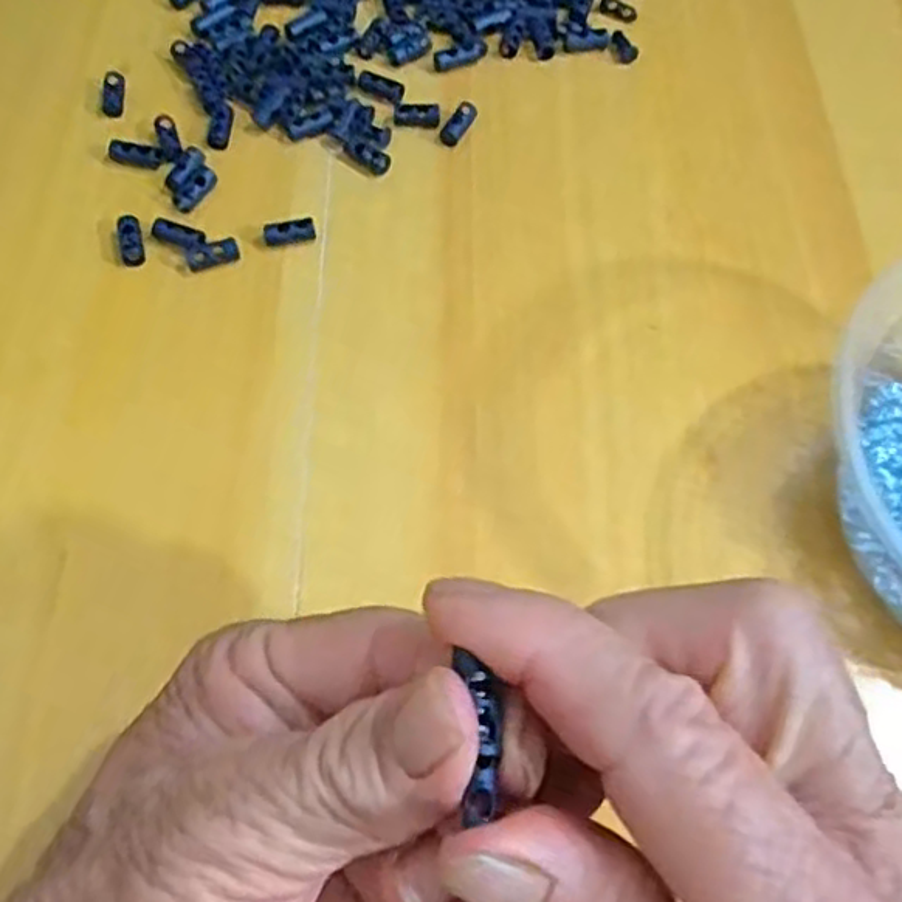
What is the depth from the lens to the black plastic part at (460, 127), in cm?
34.9
